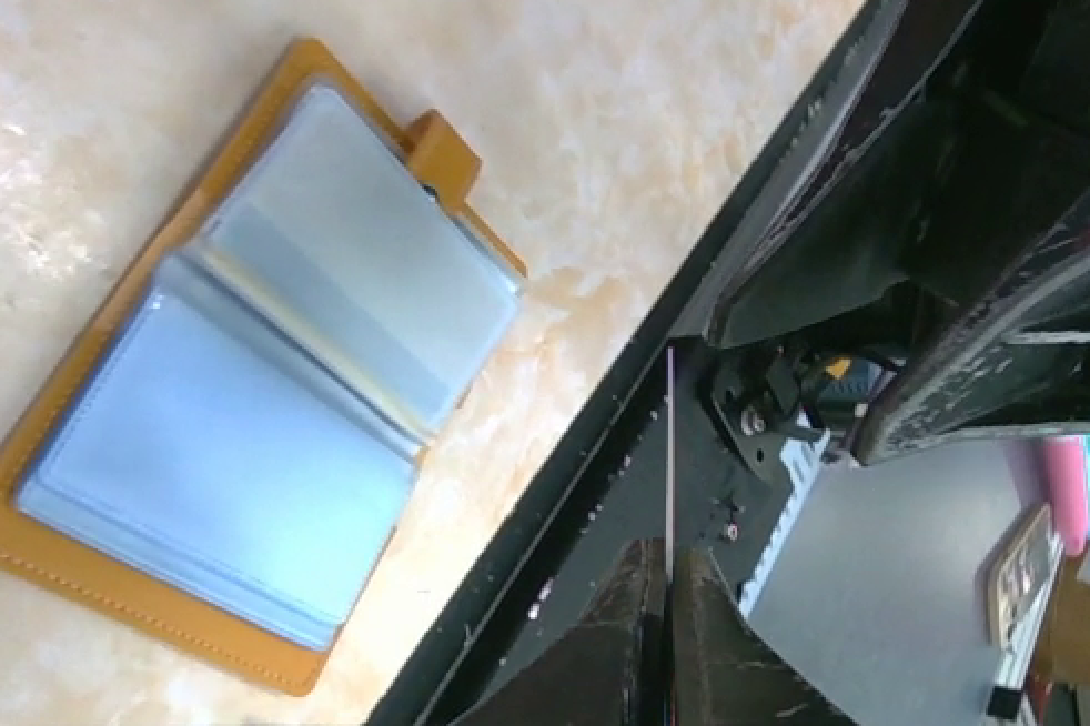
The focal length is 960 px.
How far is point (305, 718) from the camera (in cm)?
28.5
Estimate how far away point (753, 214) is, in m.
0.465
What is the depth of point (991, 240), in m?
0.228
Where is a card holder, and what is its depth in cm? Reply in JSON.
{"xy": [194, 489], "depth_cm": 24.4}
